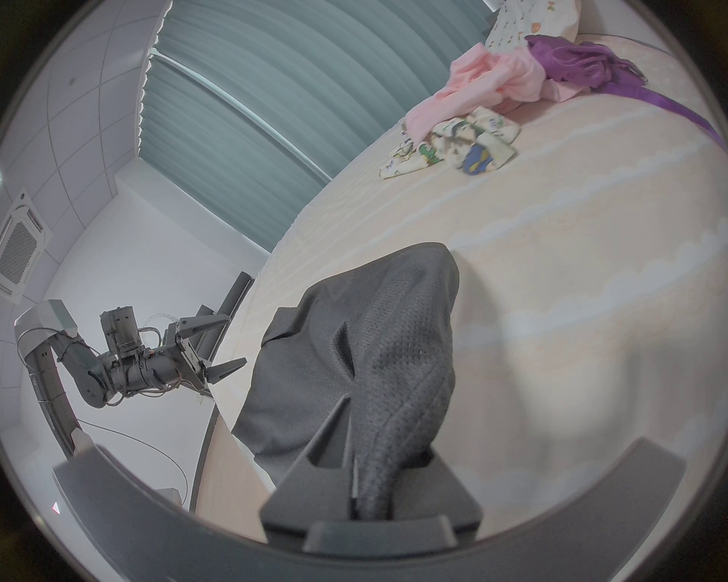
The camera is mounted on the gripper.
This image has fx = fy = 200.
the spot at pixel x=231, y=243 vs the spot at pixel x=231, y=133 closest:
the spot at pixel x=231, y=133
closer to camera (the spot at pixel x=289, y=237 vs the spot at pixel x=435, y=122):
the spot at pixel x=435, y=122
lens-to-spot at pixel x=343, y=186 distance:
0.71 meters
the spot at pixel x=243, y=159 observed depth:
1.50 meters
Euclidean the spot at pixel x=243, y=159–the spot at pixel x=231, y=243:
1.17 meters
